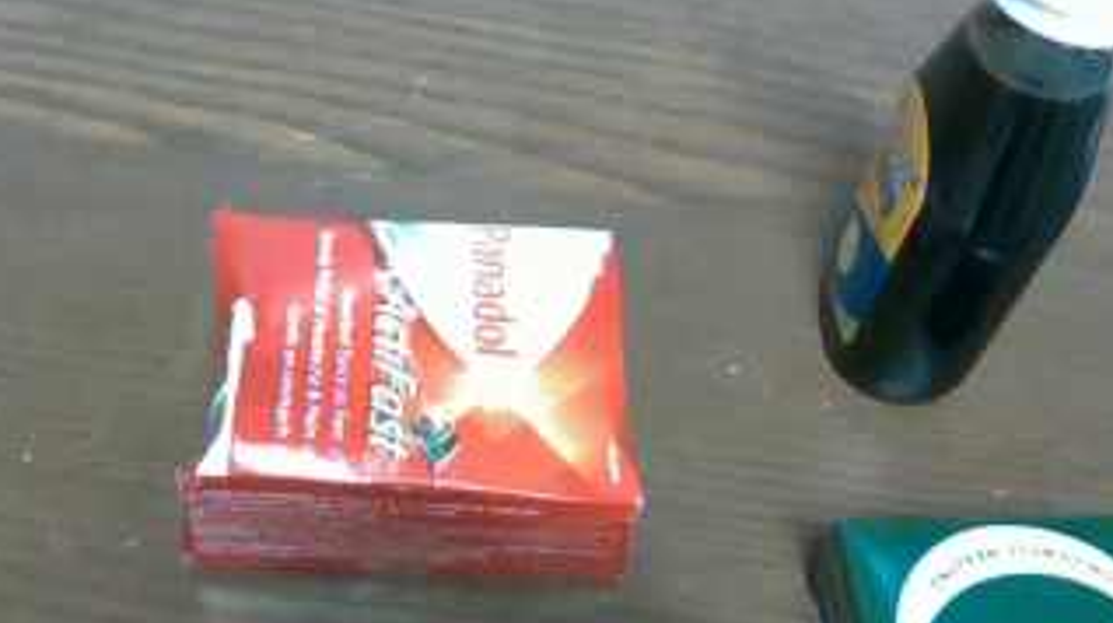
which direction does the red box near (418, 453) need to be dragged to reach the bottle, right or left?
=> Right
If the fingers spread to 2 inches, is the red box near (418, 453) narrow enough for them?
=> No
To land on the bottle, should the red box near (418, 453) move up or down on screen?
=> Up
